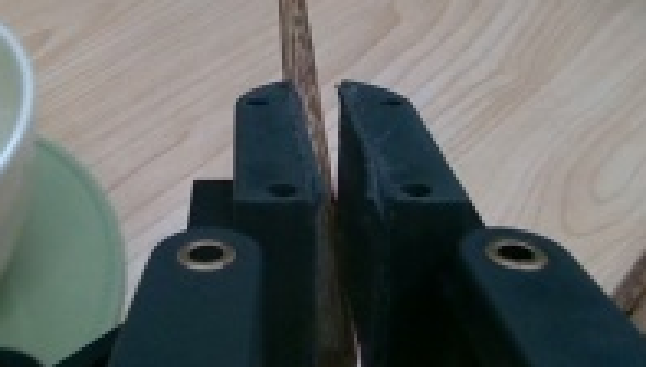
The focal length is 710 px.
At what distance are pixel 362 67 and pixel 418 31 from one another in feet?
0.136

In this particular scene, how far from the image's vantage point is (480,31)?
0.340 m

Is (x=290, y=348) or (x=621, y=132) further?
(x=621, y=132)

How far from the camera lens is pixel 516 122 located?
297mm

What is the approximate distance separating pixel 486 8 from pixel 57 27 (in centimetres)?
20.8

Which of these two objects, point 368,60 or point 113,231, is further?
point 368,60

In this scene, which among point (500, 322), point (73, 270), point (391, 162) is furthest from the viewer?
point (73, 270)

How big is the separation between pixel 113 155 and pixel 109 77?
47 mm

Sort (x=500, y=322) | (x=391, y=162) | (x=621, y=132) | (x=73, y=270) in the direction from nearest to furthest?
(x=500, y=322) < (x=391, y=162) < (x=73, y=270) < (x=621, y=132)

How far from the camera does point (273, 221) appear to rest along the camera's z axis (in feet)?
0.260

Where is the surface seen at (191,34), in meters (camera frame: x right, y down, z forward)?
(-0.060, -0.068, 0.315)

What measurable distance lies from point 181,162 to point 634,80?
8.03 inches

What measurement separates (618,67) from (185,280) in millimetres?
307

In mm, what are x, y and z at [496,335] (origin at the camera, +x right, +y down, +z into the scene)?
(15, 13, 66)

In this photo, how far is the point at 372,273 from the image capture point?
0.084m

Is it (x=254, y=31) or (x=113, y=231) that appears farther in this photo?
(x=254, y=31)

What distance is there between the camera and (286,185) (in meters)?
0.082

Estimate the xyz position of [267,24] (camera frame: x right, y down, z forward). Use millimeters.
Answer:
(-26, -74, 327)

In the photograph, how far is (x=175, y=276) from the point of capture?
6.9cm

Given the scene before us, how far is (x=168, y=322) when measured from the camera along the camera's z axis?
6.3 cm

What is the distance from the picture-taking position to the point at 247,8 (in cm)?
33.6

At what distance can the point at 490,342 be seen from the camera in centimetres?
6.8

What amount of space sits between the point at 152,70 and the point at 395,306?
235 millimetres
